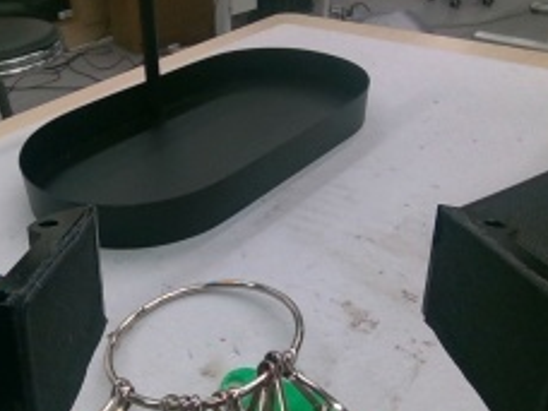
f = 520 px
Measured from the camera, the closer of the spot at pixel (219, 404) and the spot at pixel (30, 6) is the spot at pixel (219, 404).
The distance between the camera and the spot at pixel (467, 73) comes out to 529 mm.
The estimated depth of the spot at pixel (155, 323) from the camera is 245 mm.
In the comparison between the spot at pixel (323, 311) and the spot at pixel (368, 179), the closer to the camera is the spot at pixel (323, 311).
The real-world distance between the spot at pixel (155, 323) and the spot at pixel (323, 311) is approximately 82 mm.
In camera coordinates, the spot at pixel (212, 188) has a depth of 295 mm.
